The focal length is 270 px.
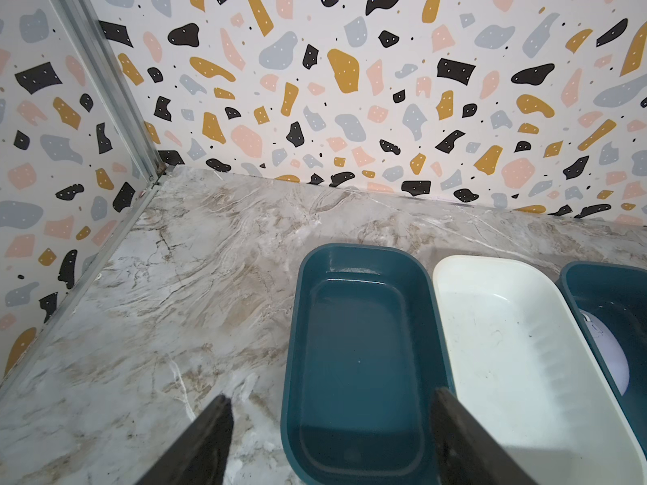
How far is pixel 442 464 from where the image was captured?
3.21 inches

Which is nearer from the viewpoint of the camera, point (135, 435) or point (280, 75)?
point (135, 435)

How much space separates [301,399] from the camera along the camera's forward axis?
297mm

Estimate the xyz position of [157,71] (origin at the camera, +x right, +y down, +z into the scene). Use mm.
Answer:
(-258, -247, 433)

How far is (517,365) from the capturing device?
1.091ft

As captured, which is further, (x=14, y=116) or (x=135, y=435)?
(x=14, y=116)

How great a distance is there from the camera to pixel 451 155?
1.569ft

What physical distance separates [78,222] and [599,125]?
80.9 centimetres

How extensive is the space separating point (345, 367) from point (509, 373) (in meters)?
0.20

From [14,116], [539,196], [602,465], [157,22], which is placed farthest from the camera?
[539,196]

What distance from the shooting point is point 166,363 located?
1.040 feet

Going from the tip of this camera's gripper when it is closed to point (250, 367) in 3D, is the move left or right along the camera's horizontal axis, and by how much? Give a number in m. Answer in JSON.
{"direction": "left", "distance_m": 0.087}

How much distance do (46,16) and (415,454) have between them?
656mm

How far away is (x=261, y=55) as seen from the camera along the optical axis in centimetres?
40.2

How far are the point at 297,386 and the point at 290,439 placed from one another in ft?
0.20

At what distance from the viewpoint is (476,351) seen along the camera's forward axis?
1.118 feet

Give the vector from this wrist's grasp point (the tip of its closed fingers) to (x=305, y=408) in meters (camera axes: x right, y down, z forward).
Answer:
(-0.021, 0.117, 0.200)

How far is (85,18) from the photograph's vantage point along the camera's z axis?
1.232 ft

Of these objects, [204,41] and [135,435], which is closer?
[135,435]

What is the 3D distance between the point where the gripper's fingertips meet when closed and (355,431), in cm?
23.6

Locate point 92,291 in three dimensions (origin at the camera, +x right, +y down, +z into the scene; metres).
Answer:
(-0.312, 0.062, 0.368)

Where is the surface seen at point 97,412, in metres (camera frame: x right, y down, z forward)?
(-0.240, 0.169, 0.284)

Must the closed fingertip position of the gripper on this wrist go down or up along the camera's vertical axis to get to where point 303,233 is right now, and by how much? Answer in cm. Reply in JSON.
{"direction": "up", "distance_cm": 6.7}

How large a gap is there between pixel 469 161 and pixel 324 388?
1.395 ft

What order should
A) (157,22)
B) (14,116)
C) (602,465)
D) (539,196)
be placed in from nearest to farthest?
(602,465) < (14,116) < (157,22) < (539,196)

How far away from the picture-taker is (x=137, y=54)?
41.9cm

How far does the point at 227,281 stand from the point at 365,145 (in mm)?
314
